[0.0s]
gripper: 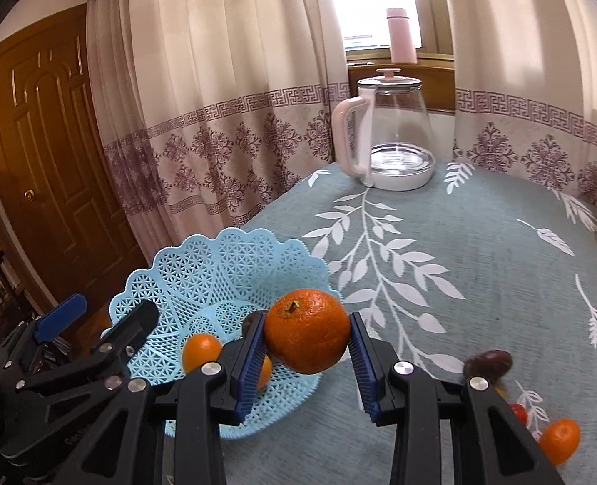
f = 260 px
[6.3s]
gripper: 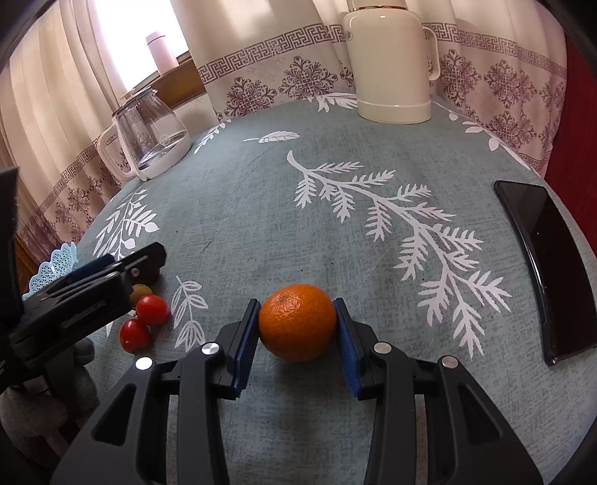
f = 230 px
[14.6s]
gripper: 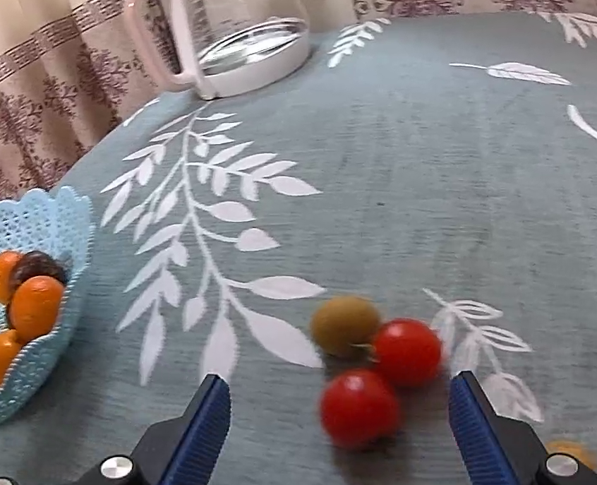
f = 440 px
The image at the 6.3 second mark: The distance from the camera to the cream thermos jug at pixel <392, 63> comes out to 8.5 inches.
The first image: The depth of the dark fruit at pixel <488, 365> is 5.2 inches.
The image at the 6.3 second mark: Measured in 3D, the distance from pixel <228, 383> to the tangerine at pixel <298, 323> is 1.6 inches.
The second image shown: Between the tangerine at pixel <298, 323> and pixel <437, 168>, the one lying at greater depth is pixel <437, 168>.
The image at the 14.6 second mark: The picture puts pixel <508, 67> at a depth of 13.0 inches.
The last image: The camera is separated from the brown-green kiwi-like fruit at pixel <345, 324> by 6.6 inches.
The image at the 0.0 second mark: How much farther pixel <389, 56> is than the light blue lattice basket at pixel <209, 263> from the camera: 11.0 inches.
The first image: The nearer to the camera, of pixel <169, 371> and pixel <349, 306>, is pixel <169, 371>.
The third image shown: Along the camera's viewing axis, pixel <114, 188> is 14.2 inches out.
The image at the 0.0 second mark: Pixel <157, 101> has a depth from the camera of 35.2 inches.
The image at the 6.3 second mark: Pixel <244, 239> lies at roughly 7.6 inches from the camera.
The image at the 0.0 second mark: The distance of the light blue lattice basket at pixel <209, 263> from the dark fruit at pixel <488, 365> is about 11.3 inches.
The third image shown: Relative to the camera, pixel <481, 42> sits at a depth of 15.3 inches.
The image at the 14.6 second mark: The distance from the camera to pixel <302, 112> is 14.1 inches.
